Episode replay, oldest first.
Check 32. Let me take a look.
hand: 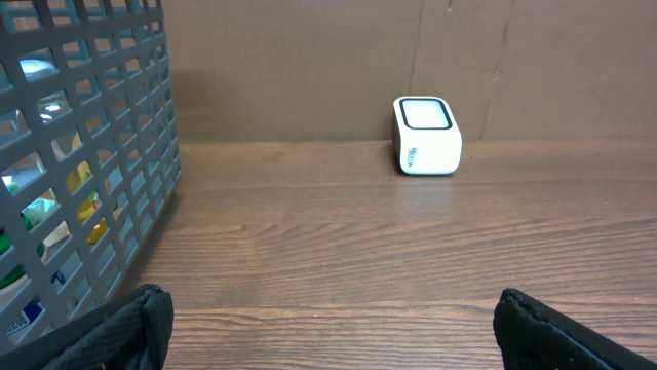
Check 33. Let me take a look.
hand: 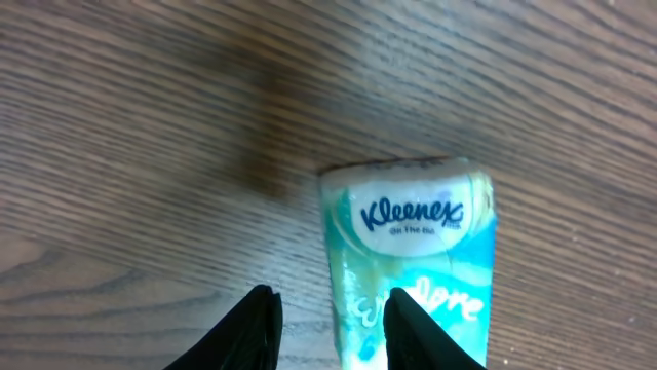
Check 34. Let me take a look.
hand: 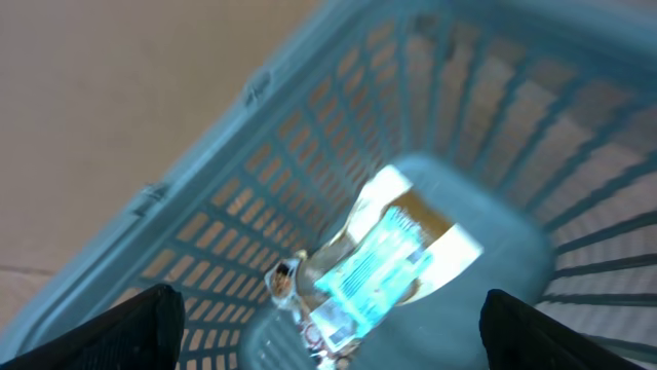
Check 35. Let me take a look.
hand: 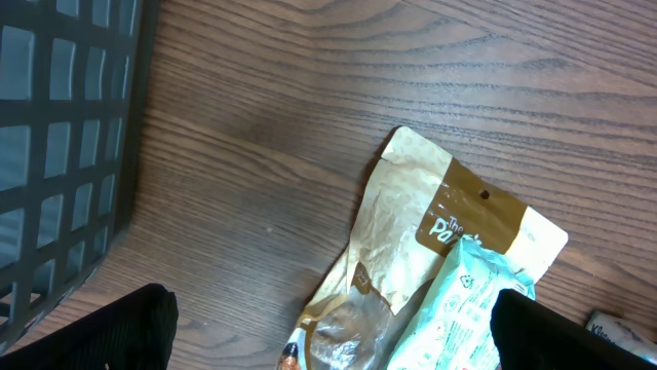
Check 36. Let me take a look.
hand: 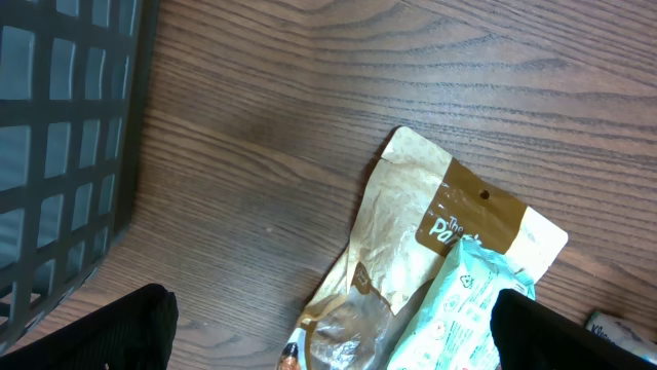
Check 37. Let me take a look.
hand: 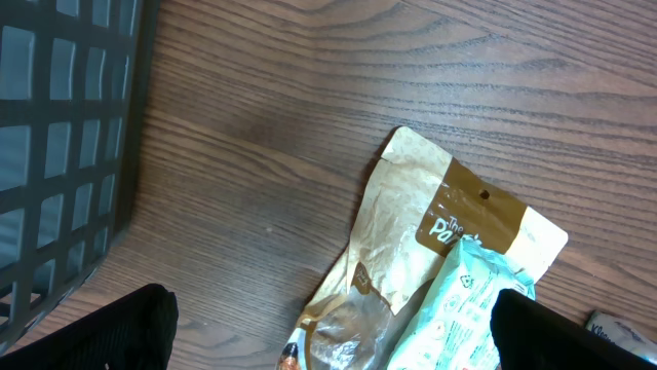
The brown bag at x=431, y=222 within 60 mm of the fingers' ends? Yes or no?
No.
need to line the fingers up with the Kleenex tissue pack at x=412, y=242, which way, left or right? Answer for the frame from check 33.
Right.
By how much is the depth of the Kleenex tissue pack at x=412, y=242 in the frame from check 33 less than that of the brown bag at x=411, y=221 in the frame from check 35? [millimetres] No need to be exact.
115 mm.
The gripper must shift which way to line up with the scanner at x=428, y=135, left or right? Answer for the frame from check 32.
Right.
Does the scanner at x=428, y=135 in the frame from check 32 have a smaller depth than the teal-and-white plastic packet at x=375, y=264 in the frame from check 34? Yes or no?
No.
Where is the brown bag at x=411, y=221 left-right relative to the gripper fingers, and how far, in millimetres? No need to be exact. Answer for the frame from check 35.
54 mm right.
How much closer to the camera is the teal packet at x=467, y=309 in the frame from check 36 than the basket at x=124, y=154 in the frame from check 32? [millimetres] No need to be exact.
56 mm.
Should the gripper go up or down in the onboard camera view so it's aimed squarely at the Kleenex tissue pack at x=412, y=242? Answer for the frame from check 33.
Up.
